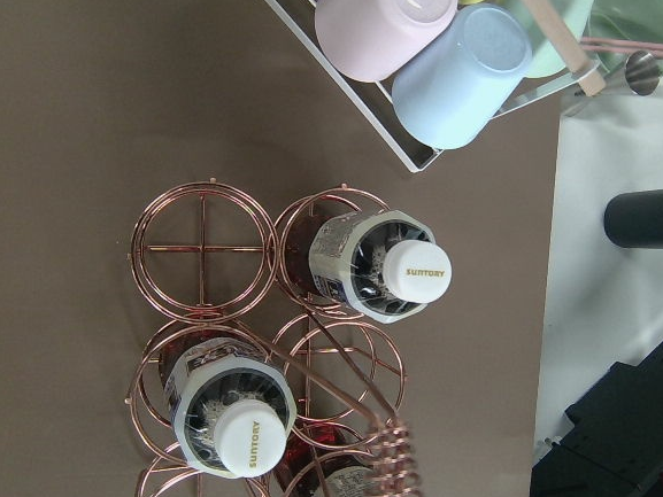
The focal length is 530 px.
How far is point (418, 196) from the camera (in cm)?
49.4
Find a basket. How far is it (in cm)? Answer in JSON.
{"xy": [203, 249], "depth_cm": 43.5}
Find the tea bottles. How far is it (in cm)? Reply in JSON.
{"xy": [386, 269], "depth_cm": 26.6}
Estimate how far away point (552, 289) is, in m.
0.664
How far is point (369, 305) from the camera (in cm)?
29.3
